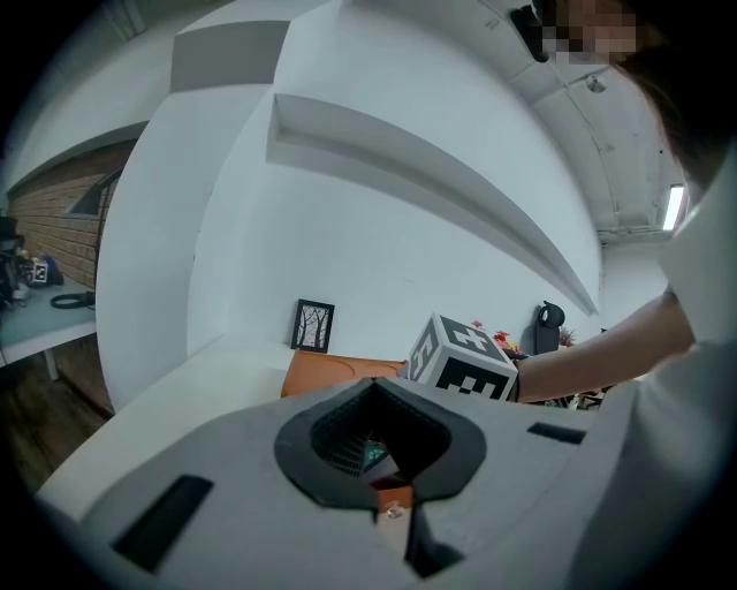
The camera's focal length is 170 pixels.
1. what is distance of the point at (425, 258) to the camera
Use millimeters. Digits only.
638
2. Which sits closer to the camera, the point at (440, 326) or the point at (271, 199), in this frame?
point at (440, 326)
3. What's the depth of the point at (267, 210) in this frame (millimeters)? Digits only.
461
